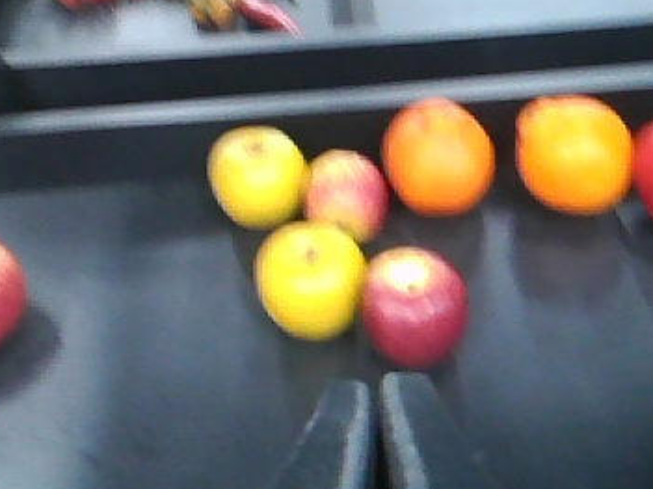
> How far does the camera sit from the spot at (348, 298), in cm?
66.3 centimetres
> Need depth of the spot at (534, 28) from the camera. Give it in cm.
86.9 centimetres
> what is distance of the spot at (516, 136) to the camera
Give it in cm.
81.7 centimetres
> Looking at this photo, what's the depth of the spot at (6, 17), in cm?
106.9 centimetres
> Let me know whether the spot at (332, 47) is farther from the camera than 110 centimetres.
no
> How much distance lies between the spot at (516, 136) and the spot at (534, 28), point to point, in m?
0.125 metres
